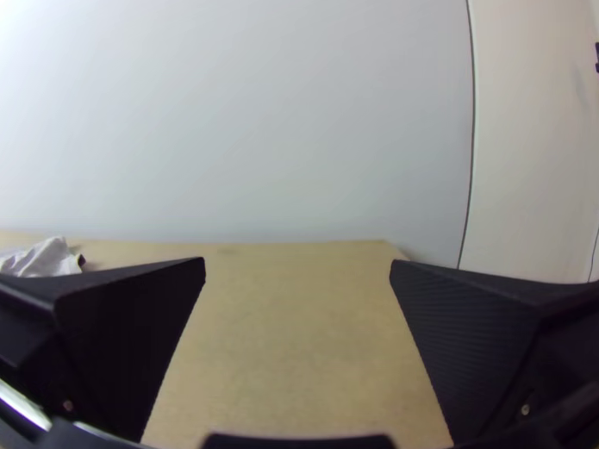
What's the distance from my viewpoint to the spot at pixel [302, 380]?
24.3 cm
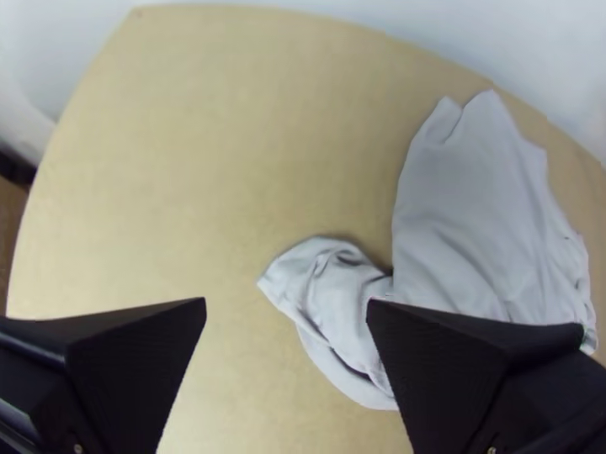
What's the distance from my viewpoint to the shirt seen at [481, 219]?
29.1 cm
